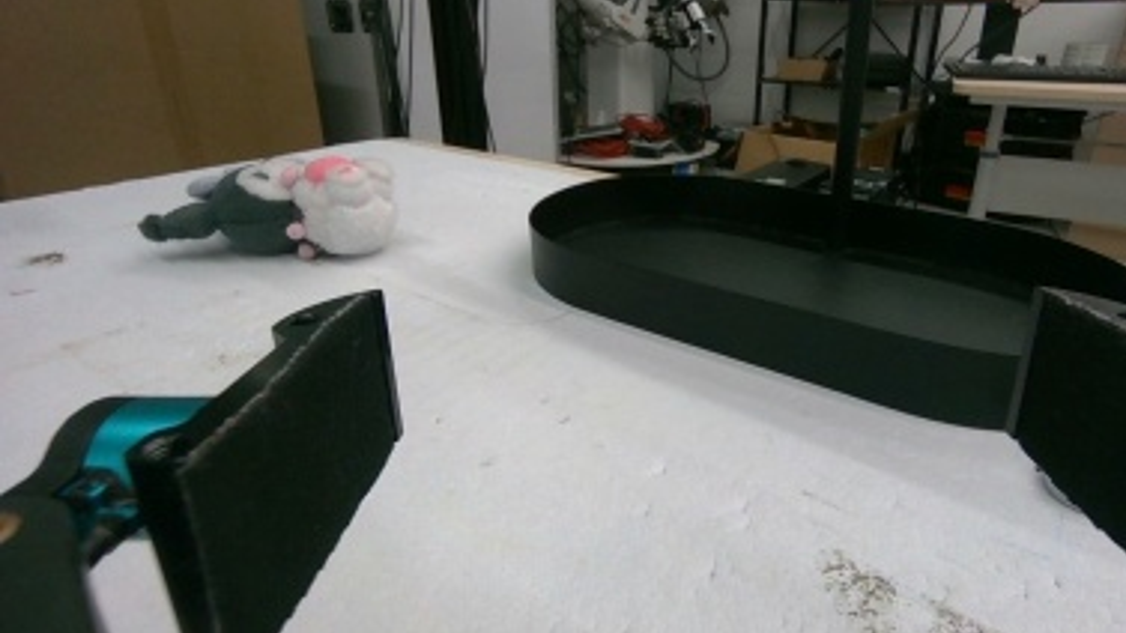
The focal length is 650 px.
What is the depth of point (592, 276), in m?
0.300
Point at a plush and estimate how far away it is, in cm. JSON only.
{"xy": [288, 207], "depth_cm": 35.8}
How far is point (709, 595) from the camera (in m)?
0.160
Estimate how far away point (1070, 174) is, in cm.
162.3
